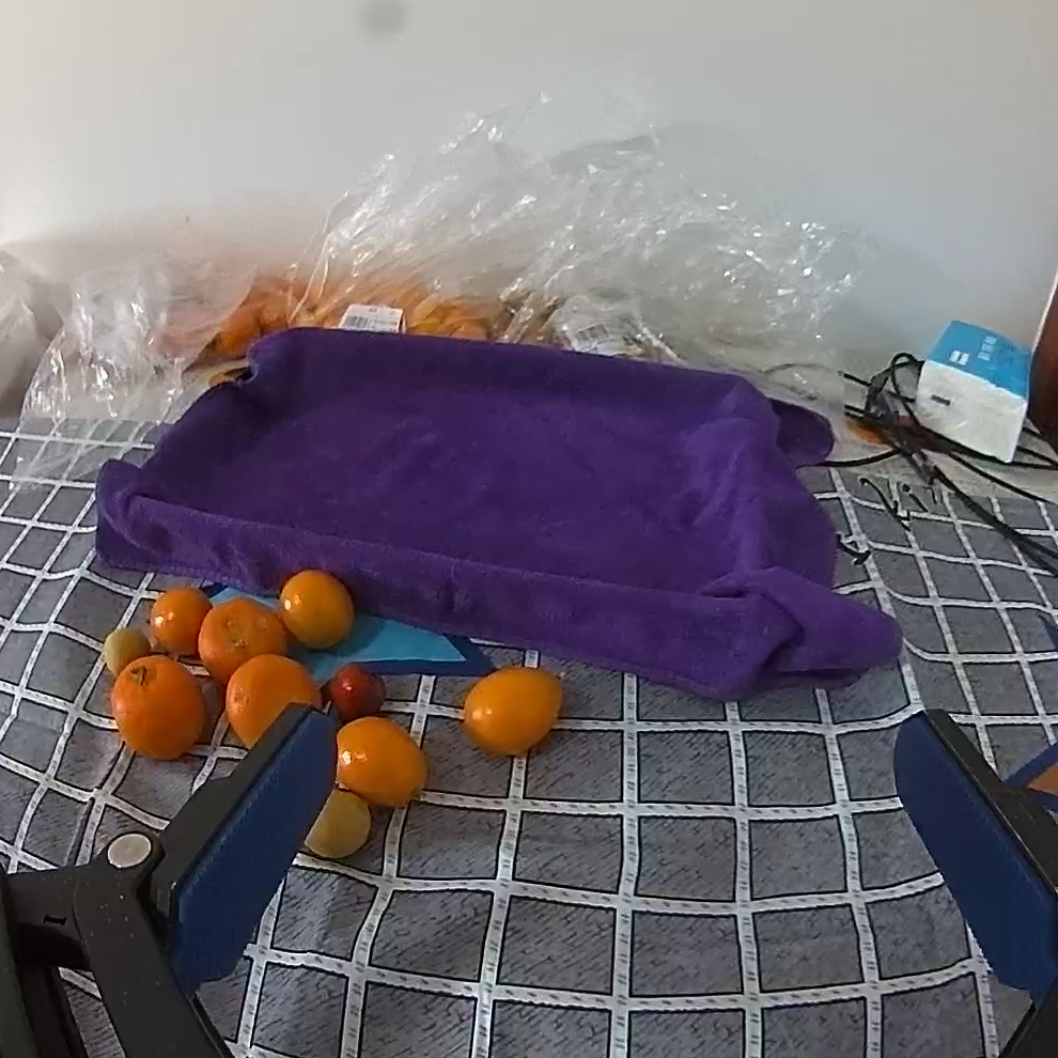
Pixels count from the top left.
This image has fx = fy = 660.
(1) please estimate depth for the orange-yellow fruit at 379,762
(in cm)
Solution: The depth is 20.8 cm.
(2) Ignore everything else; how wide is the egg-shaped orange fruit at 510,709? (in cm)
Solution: 3.5 cm wide.
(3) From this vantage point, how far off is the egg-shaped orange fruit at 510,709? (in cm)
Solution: 23.3 cm.
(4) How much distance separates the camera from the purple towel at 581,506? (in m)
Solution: The purple towel at 581,506 sits about 0.351 m away.
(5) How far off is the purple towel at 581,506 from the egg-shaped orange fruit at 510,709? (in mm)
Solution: They're about 143 mm apart.
